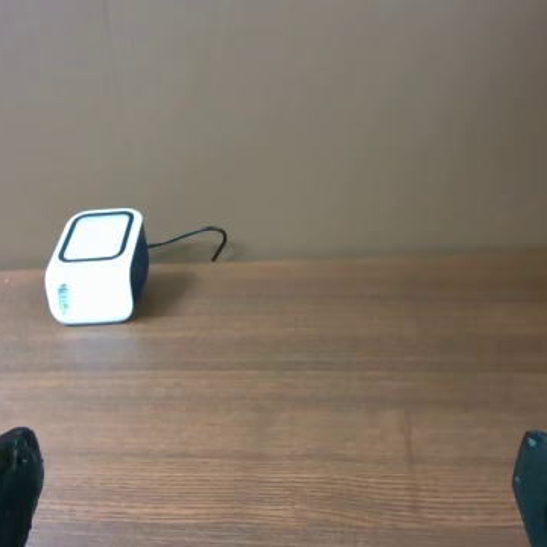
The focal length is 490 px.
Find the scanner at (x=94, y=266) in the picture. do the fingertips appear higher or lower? Lower.
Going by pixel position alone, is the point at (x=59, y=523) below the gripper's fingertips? Yes.
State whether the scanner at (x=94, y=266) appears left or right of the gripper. Left.
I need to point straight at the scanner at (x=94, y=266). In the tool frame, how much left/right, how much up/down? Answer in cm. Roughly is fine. 19 cm to the left, then 13 cm down.
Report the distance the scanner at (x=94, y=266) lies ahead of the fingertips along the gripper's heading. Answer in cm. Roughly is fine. About 38 cm.
